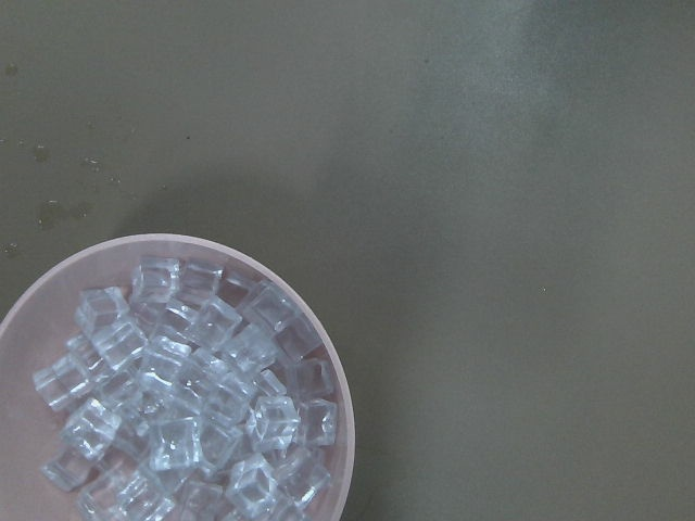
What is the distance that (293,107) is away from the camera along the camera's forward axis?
1.150ft

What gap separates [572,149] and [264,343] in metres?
0.235

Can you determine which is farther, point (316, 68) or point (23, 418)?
point (316, 68)

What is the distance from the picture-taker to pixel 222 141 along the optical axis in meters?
0.354

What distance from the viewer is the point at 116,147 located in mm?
361

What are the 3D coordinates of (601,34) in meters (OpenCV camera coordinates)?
(0.168, -0.150, 0.334)

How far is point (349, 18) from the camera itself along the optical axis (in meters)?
0.350

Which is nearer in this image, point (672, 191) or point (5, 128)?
point (672, 191)

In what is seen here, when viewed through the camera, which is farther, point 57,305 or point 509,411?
point 509,411

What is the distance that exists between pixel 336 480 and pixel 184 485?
0.096m

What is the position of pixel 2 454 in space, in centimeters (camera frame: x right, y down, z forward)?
(-19.0, 10.8, 27.4)

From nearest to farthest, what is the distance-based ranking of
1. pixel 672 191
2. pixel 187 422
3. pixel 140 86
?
1. pixel 187 422
2. pixel 672 191
3. pixel 140 86

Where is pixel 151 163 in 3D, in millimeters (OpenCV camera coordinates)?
(-141, -68, 358)

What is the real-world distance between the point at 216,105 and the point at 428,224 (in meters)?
0.171

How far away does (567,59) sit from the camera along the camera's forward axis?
1.099 feet

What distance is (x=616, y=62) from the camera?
13.07 inches

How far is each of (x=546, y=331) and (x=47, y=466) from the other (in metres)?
0.315

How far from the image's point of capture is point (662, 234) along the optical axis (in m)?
0.325

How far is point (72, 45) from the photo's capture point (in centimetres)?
36.8

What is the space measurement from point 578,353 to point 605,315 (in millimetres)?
30

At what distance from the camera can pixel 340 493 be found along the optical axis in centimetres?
24.4

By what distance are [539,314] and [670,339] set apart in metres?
0.083

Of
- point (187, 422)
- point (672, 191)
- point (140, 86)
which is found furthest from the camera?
point (140, 86)
